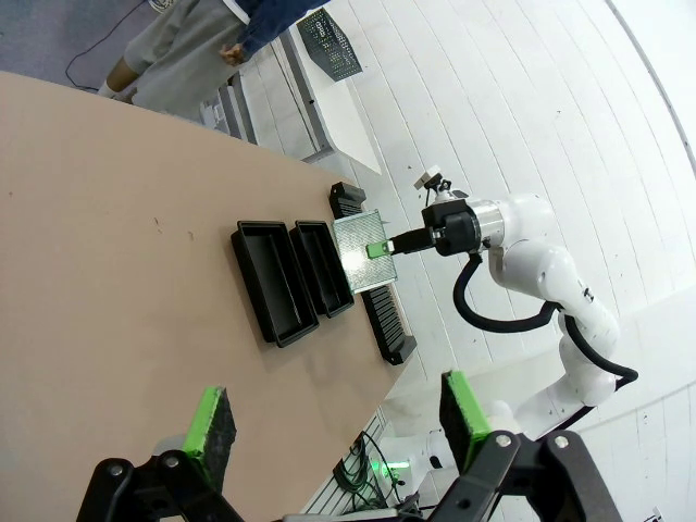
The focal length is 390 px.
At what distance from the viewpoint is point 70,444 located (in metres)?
0.24

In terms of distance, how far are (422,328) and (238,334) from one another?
176.4 centimetres

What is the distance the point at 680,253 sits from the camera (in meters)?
1.57

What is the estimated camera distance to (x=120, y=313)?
34.5 centimetres

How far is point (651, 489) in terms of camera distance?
154.2cm

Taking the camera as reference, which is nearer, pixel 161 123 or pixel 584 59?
pixel 161 123

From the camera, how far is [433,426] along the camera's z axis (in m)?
2.15

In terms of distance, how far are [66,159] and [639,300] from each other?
228.5cm

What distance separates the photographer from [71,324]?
28.8 centimetres

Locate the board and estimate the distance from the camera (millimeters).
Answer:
[361, 246], 604 millimeters

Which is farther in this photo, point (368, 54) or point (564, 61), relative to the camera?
point (368, 54)

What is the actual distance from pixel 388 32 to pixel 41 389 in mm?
2480

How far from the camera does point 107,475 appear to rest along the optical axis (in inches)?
3.14

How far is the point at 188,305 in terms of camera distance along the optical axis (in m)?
0.44

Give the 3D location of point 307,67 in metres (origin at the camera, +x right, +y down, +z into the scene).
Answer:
(-0.143, -0.704, 1.275)

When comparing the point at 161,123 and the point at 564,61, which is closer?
the point at 161,123

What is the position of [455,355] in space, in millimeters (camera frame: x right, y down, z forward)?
(596, 493, 2085)

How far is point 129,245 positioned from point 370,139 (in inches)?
78.38
